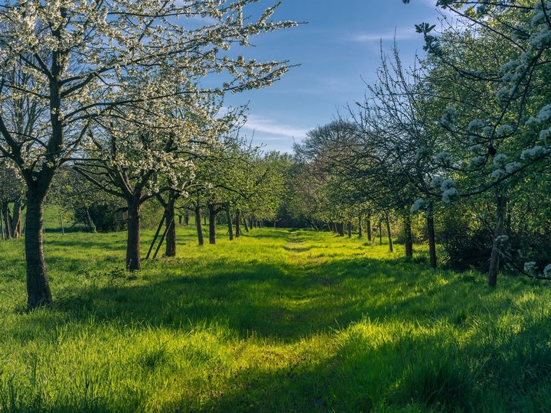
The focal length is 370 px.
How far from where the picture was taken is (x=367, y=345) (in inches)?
221

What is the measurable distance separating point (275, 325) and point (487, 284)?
6.72 m

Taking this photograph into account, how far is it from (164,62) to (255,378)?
21.4 ft

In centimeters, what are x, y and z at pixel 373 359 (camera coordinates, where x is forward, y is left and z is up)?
(487, -129, -201)

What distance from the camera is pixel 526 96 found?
18.4ft

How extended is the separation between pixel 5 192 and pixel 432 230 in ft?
117

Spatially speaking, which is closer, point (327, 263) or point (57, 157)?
point (57, 157)

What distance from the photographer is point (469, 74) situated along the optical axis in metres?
4.53

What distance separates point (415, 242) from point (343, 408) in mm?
29029

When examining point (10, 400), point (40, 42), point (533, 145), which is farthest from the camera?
point (40, 42)

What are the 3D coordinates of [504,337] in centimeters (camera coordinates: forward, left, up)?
(507, -314, -180)

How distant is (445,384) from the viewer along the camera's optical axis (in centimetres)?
391

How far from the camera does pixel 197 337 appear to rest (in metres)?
6.34

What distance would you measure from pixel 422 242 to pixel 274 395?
89.9ft

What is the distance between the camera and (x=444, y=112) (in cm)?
407

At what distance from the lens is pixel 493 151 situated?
358cm

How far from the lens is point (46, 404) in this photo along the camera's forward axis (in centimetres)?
375

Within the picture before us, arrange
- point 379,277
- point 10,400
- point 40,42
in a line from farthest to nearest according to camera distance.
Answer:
point 379,277 → point 40,42 → point 10,400

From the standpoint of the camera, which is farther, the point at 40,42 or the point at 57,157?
the point at 57,157

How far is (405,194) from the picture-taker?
12.7m

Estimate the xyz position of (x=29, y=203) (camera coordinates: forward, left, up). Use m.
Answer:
(8.20, 5.45, 0.08)

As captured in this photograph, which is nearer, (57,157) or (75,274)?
(57,157)

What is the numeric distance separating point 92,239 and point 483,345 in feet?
108
